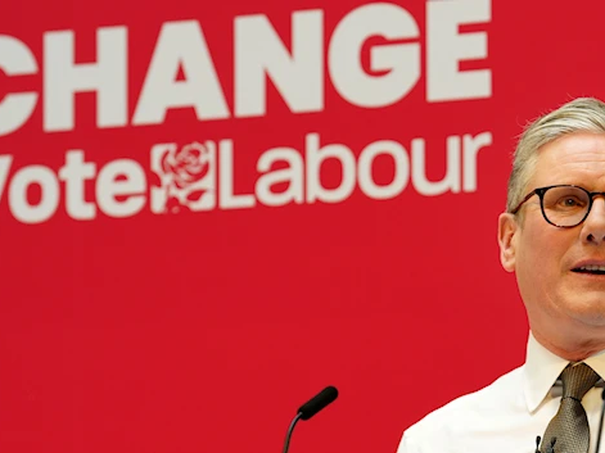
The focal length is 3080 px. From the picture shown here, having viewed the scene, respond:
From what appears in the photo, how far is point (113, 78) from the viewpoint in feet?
26.2

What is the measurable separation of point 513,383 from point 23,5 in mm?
2472

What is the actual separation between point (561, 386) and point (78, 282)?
85.3 inches

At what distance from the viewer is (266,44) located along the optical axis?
7735mm

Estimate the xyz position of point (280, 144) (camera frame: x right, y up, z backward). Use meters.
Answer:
(-0.05, 0.20, -7.60)

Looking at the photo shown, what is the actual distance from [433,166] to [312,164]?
366 mm

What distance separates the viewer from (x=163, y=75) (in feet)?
25.9

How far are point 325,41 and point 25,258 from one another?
1.01m

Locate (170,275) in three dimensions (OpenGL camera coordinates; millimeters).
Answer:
(-331, -122, -7706)

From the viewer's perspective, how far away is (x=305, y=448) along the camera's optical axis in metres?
7.33

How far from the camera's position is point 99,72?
803 cm

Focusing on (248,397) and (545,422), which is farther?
(248,397)

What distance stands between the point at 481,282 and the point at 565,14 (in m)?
0.66

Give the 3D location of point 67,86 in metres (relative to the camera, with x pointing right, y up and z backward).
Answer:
(-0.61, 0.37, -8.07)

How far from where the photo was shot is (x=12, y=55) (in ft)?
27.0

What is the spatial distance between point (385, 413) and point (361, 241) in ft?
1.44

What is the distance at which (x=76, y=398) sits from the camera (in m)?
7.78

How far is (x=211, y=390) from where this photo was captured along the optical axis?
24.7ft

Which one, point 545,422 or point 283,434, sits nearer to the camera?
point 545,422

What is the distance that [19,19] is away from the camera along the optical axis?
27.1 ft
